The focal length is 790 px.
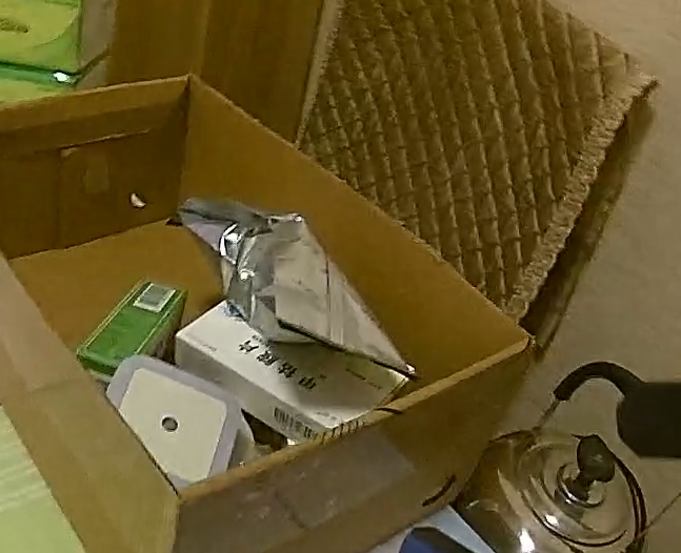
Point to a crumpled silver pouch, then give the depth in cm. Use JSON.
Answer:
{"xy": [294, 283], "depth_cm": 39.0}

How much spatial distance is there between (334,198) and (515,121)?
427 millimetres

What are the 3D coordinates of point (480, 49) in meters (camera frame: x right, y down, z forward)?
(0.168, -0.257, 0.867)

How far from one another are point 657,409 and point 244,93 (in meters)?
0.968

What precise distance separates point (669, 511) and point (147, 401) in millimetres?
730

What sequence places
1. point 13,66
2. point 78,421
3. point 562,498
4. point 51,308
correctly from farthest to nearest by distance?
1. point 562,498
2. point 13,66
3. point 51,308
4. point 78,421

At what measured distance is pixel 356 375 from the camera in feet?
1.418

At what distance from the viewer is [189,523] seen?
27.6cm

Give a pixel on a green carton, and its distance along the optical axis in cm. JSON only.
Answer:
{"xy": [133, 330], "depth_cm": 41.6}

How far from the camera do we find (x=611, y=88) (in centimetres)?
75.2

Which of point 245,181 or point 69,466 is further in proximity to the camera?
point 245,181

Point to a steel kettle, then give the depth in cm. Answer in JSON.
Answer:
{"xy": [573, 504], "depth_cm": 71.3}

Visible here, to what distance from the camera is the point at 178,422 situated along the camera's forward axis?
35.5 centimetres

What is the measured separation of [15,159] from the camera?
0.506m

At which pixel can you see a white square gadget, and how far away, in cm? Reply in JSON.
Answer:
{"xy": [175, 414], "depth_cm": 35.7}

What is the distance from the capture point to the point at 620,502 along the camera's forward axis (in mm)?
719

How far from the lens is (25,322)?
1.126 feet

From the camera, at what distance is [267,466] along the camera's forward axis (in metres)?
0.289

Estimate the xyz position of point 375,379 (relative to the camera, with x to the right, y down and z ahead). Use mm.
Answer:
(20, 56, 431)

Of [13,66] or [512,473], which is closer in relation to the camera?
[13,66]

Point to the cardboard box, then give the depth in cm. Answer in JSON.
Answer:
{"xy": [267, 546], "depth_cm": 33.0}

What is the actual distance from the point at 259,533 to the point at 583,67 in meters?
0.631
